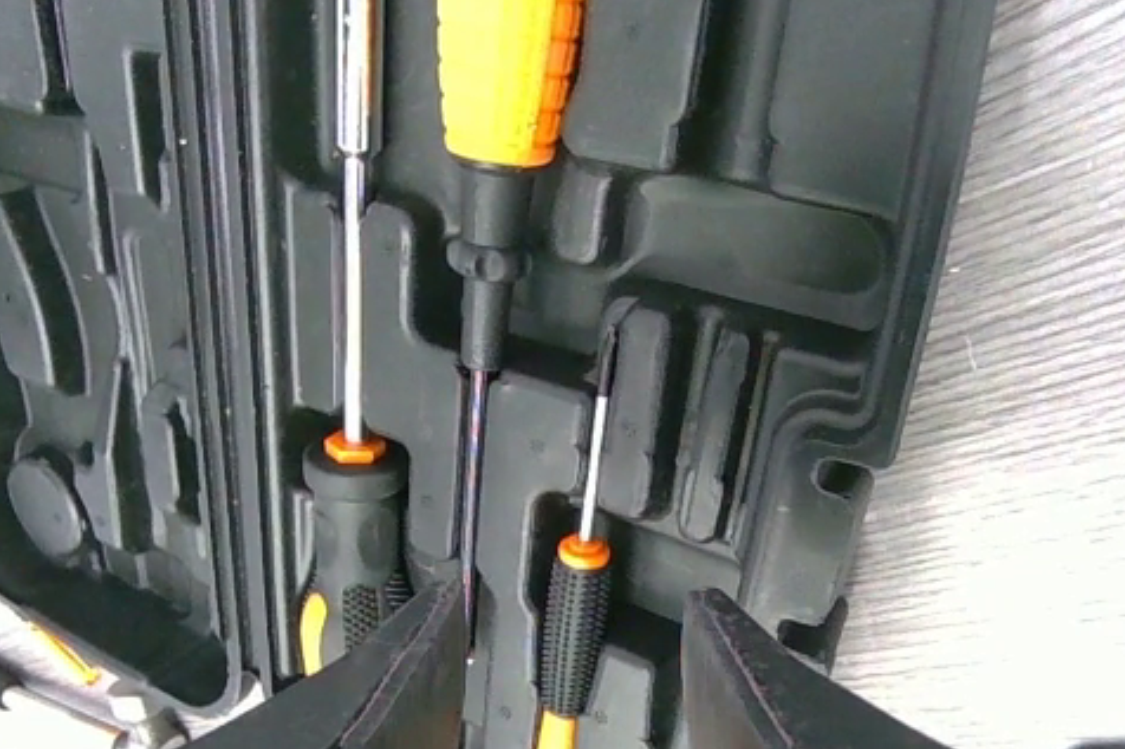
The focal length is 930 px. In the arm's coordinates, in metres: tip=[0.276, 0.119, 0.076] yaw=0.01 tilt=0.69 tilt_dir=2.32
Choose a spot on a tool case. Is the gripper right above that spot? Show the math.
Tool case: at (90, 100)
Where the gripper would land: (673, 520)
Offset right in the image ≈ -0.149 m
Offset up in the image ≈ 0.077 m
Image right, in the arm's axes = (cos(yaw), sin(yaw)) = (cos(0.01), sin(0.01)) = (1.000, 0.010)
Image up, in the arm's axes = (-sin(yaw), cos(yaw)) = (-0.010, 1.000)
Move = offset right * image right + offset up * image up = -0.149 * (1.000, 0.010) + 0.077 * (-0.010, 1.000) = (-0.150, 0.076) m
New position = tip + move = (0.276, 0.119) + (-0.150, 0.076) = (0.126, 0.195) m
Distance to move = sqrt((-0.150)^2 + 0.076^2) = 0.168 m
Lined up (within 0.02 m)? 0.168 >= 0.02, so no
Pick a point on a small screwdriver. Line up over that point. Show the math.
Small screwdriver: at (575, 624)
Where the gripper would land: (673, 520)
Offset right in the image ≈ -0.022 m
Offset up in the image ≈ -0.030 m
Image right, in the arm's axes = (cos(yaw), sin(yaw)) = (cos(0.01), sin(0.01)) = (1.000, 0.010)
Image up, in the arm's axes = (-sin(yaw), cos(yaw)) = (-0.010, 1.000)
Move = offset right * image right + offset up * image up = -0.022 * (1.000, 0.010) + (-0.030) * (-0.010, 1.000) = (-0.022, -0.030) m
New position = tip + move = (0.276, 0.119) + (-0.022, -0.030) = (0.254, 0.089) m
Distance to move = sqrt((-0.022)^2 + (-0.030)^2) = 0.037 m
Already lined up (within 0.02 m)? 0.037 >= 0.02, so no
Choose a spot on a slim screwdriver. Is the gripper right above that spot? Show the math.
Slim screwdriver: at (353, 471)
Where the gripper would land: (673, 520)
Offset right in the image ≈ -0.079 m
Offset up in the image ≈ -0.003 m
Image right, in the arm's axes = (cos(yaw), sin(yaw)) = (cos(0.01), sin(0.01)) = (1.000, 0.010)
Image up, in the arm's axes = (-sin(yaw), cos(yaw)) = (-0.010, 1.000)
Move = offset right * image right + offset up * image up = -0.079 * (1.000, 0.010) + (-0.003) * (-0.010, 1.000) = (-0.079, -0.004) m
New position = tip + move = (0.276, 0.119) + (-0.079, -0.004) = (0.197, 0.115) m
Distance to move = sqrt((-0.079)^2 + (-0.004)^2) = 0.079 m
Lined up (within 0.02 m)? 0.079 >= 0.02, so no
